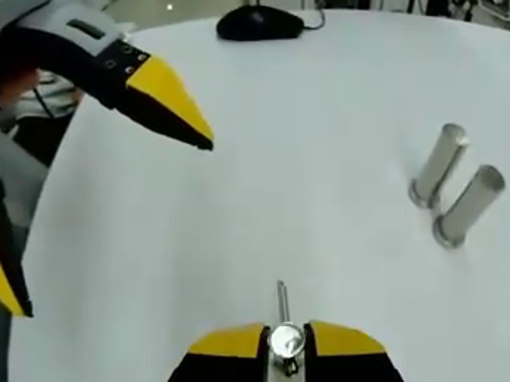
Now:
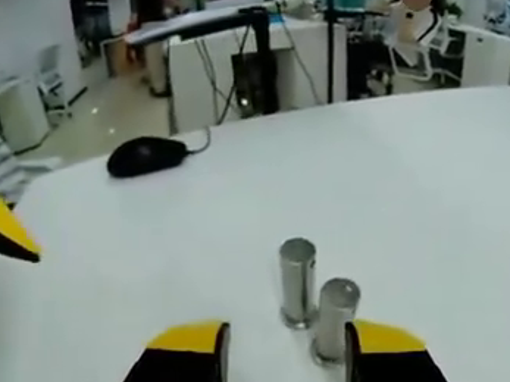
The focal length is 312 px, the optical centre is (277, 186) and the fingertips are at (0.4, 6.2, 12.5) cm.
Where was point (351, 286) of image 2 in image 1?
[498, 174]
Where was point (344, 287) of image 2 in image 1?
[493, 173]
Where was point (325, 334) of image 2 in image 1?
[457, 213]
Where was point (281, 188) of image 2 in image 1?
[400, 81]
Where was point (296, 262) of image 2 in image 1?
[459, 140]
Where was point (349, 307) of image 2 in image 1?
[493, 192]
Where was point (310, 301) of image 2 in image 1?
[443, 183]
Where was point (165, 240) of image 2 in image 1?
[289, 106]
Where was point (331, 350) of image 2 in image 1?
[455, 231]
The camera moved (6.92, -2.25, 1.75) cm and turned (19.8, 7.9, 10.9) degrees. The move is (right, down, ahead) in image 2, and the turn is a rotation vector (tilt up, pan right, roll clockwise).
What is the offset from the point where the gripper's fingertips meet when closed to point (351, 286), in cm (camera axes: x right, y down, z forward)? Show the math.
In image 1: (498, 174)
Lens distortion: too large to triangulate
Estimated depth ≈ 13.8 cm
Right of the camera ≈ 3.5 cm
Down from the camera ≈ 4.7 cm
From the fingertips = (right, down, depth) - fingertips = (3.5, 4.7, 13.8) - (0.4, 6.2, 12.5) = (3.1, -1.5, 1.3) cm
Between the fingers? maybe
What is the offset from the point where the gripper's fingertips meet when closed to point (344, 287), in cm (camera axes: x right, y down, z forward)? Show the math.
In image 1: (493, 173)
Lens distortion: too large to triangulate
Estimated depth ≈ 13.8 cm
Right of the camera ≈ 3.1 cm
Down from the camera ≈ 4.7 cm
From the fingertips = (right, down, depth) - fingertips = (3.1, 4.7, 13.8) - (0.4, 6.2, 12.5) = (2.7, -1.5, 1.3) cm
Between the fingers? maybe
